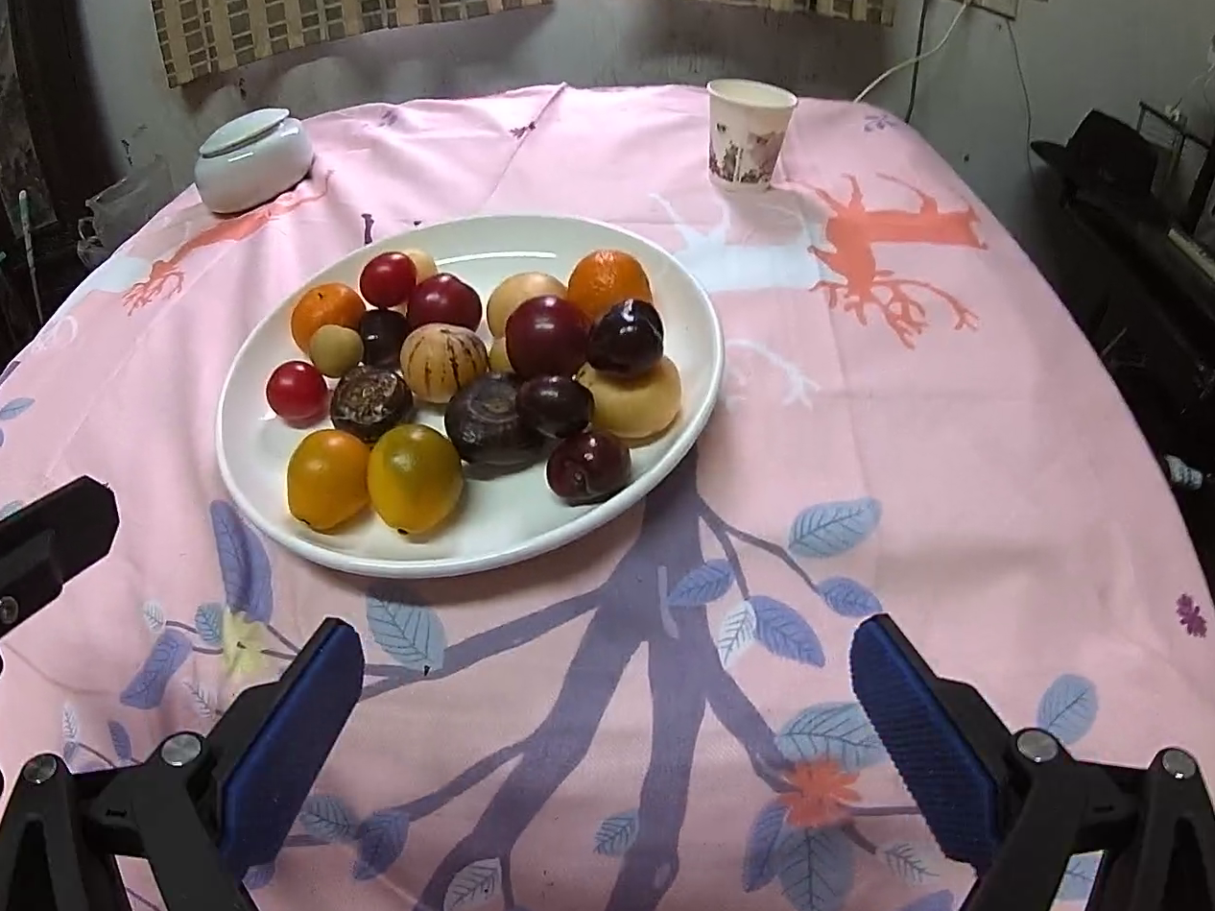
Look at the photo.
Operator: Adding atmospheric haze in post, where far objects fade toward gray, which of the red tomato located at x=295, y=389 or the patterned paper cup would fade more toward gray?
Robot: the patterned paper cup
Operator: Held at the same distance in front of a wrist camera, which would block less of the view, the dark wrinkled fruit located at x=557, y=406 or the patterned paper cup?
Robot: the dark wrinkled fruit
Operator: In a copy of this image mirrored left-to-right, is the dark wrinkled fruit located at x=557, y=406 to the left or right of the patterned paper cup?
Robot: right
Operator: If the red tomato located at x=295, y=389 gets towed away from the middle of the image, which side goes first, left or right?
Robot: left
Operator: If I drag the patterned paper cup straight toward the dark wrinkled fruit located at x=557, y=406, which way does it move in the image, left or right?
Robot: left
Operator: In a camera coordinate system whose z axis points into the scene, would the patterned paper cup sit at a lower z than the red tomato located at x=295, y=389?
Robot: no
